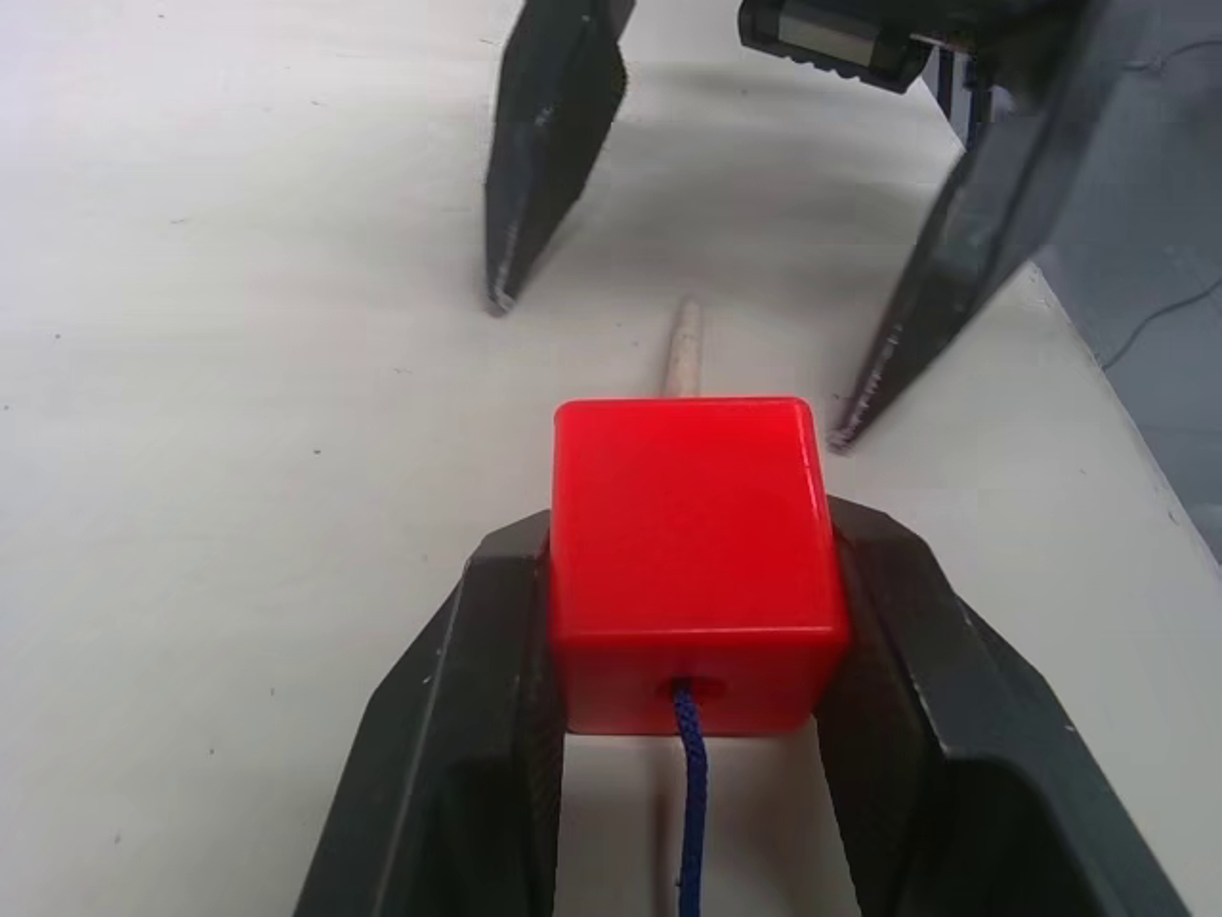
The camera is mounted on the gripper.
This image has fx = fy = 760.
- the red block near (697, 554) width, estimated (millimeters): 29
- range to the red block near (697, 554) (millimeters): 76
